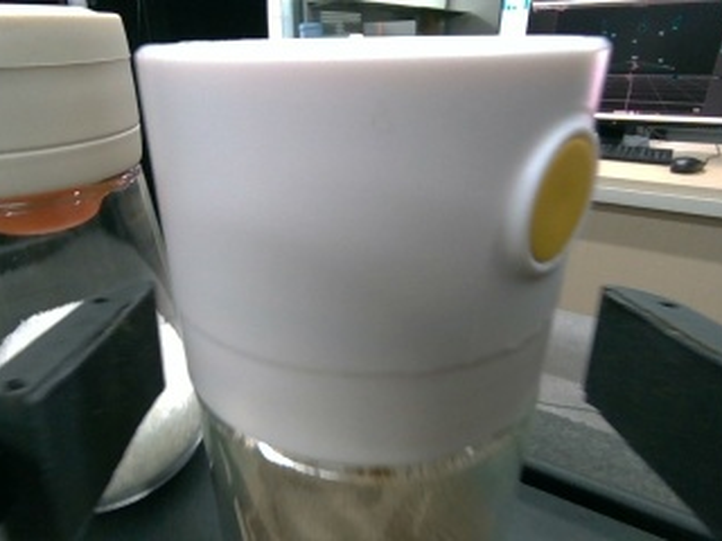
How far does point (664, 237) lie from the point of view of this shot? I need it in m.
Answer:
1.324 m
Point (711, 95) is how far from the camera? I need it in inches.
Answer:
123.1 in
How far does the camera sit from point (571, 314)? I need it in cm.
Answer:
153.0 cm
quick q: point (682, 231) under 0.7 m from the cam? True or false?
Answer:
False
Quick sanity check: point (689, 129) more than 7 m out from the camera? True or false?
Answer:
False
